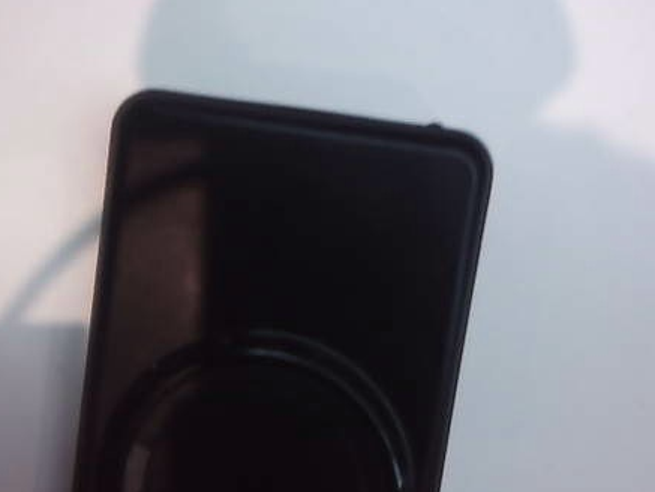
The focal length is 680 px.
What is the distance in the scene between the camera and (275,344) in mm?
123

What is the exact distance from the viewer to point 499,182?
0.461 ft

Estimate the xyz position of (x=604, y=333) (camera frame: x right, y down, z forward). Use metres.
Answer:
(0.057, 0.018, 0.145)

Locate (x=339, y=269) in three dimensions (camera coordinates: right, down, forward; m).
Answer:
(0.002, 0.004, 0.123)

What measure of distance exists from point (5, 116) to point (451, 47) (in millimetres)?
90

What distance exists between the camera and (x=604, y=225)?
14.2cm

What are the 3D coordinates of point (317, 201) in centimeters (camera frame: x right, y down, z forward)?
(-0.2, -0.8, 12.2)

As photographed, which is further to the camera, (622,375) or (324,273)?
(622,375)

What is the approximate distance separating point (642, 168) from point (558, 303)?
3.1cm

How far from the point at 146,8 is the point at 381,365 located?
0.271 feet

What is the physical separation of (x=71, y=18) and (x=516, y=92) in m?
0.089

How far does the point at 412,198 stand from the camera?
12.2 cm

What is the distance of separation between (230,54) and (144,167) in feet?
0.103

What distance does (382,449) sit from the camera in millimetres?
125

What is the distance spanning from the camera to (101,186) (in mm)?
137

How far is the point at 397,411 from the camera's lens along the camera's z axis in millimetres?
126

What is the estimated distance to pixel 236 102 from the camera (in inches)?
4.86

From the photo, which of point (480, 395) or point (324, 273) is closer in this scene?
point (324, 273)

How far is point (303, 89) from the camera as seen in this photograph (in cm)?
13.6

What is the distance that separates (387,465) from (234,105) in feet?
0.234
